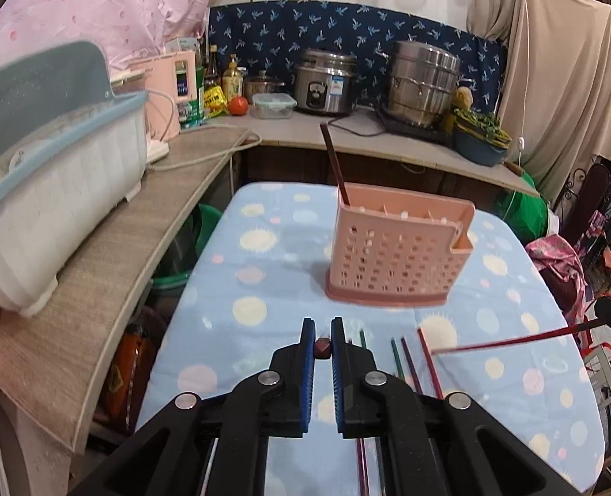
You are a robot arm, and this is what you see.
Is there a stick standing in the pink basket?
Yes, a dark one is leaning up out of its left side.
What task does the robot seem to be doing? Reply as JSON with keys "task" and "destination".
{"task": "putting chopsticks away", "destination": "pink perforated holder"}
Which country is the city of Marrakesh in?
Morocco
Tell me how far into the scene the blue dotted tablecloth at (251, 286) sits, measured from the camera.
I'd say 37.8 centimetres.
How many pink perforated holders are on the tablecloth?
Just one
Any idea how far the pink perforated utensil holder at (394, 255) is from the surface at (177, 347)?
Estimated: 29.1 centimetres.
